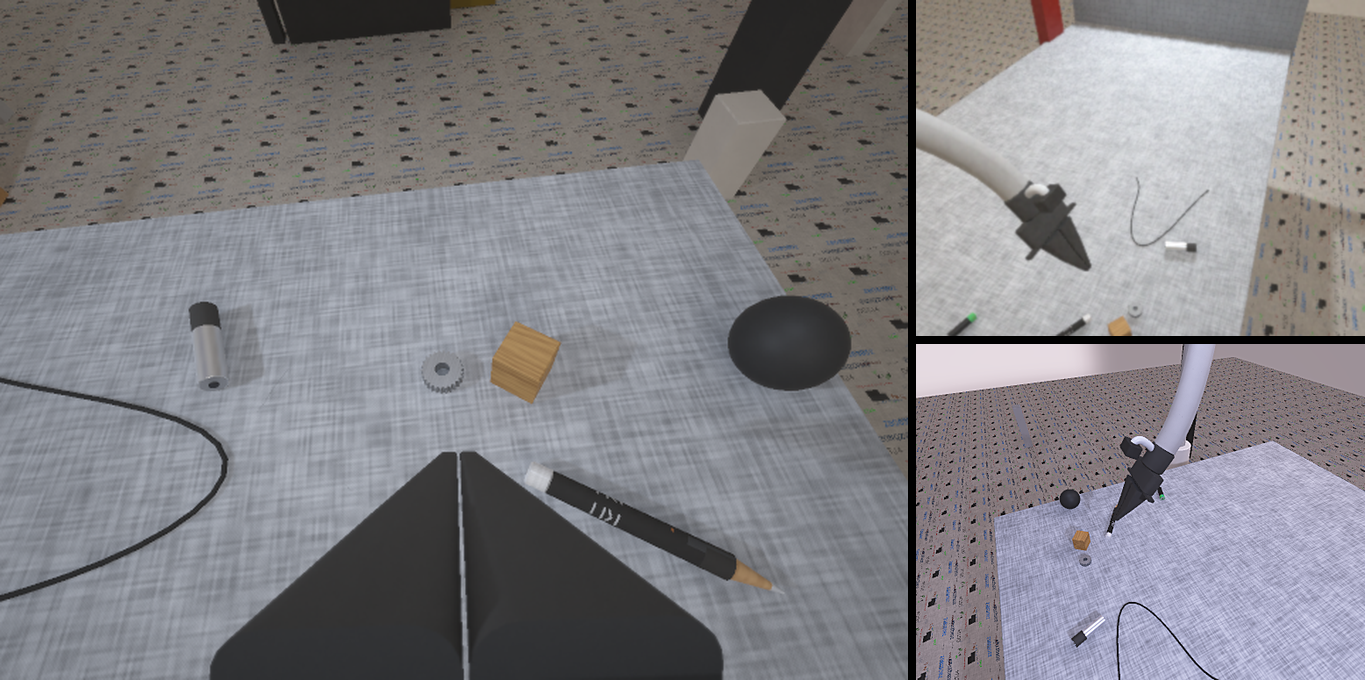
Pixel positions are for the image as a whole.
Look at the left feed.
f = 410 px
Which object, the battery at x=208, y=348 or the ball at x=789, y=343, has more distance to the camera? Answer: the battery
how far away is the gear at x=442, y=380 from the battery at x=208, y=348
(in cm) Answer: 15.9cm
Estimate how far from the lens the marker at x=644, y=527 is. (in cm) Answer: 21.0cm
Give the depth of the gear at x=442, y=380 relative to the camera. (in cm) Answer: 26.1cm
What's the distance to the block at x=524, y=361 from the camera position (cm)? Answer: 23.5cm
I need to know if the surface at x=273, y=548 is closer than 31cm to the camera. Yes or no? Answer: yes
Taking depth into account, what's the distance between the ball at x=789, y=343 and the block at x=524, y=361 (cm)? Answer: 14.2cm
Need the farther of the surface at x=44, y=533 and the surface at x=417, y=56 from the camera. Answer: the surface at x=417, y=56
